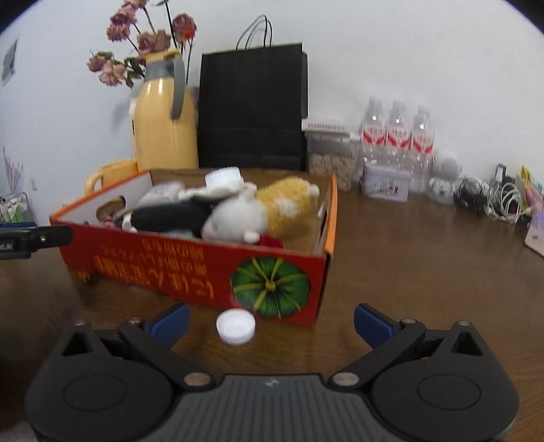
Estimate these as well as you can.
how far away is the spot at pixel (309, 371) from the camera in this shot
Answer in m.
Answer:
I'd say 0.160 meters.
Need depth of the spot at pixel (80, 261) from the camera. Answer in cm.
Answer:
About 23.6 centimeters.
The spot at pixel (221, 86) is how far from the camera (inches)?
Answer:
Maybe 19.6 inches.
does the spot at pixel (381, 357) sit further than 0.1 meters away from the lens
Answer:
No.
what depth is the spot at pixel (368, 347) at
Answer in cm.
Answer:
Roughly 17.6 centimeters.
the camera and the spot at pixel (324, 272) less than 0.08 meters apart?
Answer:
No.
